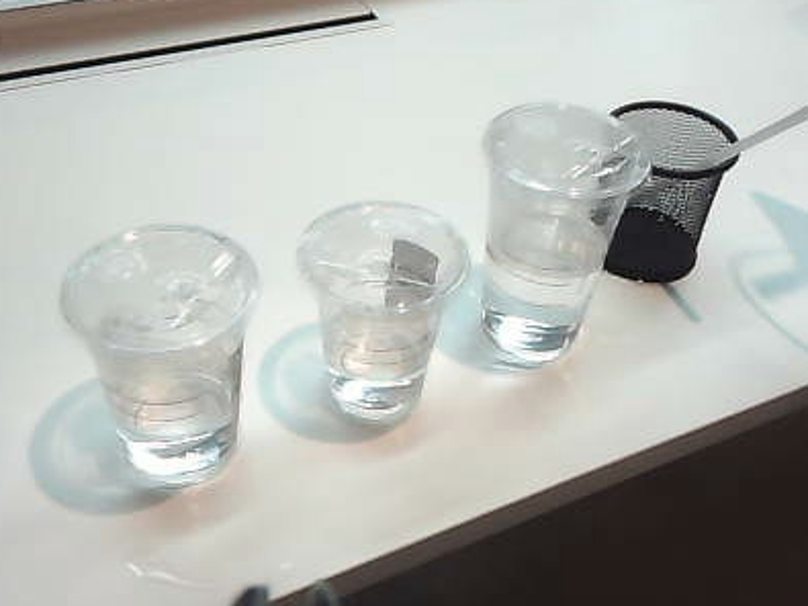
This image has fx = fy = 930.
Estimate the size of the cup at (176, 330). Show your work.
True size ≈ 13.7 cm
Opposite edges: (133, 230), (230, 453)
Size in the image = √((230 - 133)² + (453 - 230)²) = 243 px
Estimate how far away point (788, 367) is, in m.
0.611
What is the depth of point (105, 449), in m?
0.535
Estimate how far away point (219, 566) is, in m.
0.482
